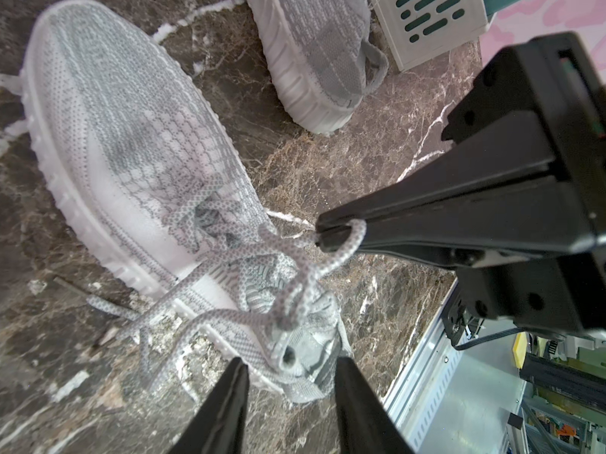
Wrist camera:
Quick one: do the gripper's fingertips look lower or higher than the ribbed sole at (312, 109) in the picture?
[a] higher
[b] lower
b

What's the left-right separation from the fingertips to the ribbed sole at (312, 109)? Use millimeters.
15 mm to the right

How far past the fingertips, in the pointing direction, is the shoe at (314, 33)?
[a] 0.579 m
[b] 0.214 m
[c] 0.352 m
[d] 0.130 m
d

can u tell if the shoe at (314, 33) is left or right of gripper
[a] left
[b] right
b

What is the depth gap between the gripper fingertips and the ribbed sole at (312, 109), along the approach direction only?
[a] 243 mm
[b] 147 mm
b

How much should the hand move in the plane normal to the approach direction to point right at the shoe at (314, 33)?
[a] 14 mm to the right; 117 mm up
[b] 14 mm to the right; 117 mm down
a

